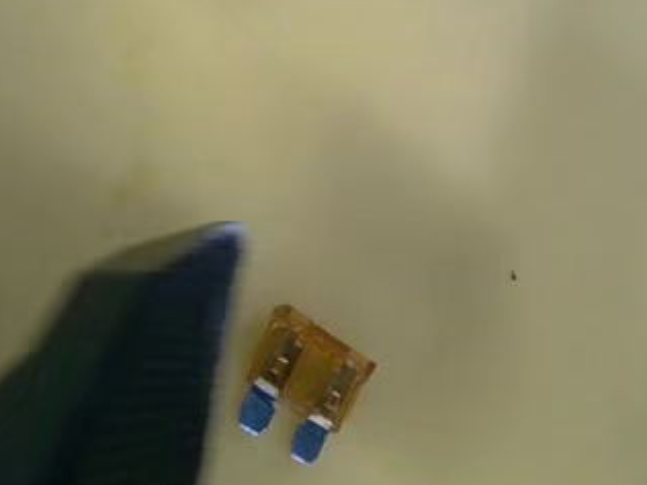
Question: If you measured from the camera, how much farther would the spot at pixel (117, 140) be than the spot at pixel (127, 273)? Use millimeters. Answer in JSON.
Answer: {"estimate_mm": 41}

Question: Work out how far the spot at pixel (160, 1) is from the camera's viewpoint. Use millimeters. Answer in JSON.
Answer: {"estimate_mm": 132}

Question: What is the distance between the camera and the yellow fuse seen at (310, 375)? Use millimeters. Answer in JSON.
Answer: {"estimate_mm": 122}

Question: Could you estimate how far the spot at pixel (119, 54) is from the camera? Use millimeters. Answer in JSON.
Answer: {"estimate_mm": 126}

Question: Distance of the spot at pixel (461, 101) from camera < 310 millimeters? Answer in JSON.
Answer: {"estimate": true}

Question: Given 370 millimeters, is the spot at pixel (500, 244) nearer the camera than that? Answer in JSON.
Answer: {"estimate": true}

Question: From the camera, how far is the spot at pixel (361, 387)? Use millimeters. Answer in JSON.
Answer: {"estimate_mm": 125}

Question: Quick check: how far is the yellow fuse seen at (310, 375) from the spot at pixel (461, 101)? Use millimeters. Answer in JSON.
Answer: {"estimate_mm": 70}

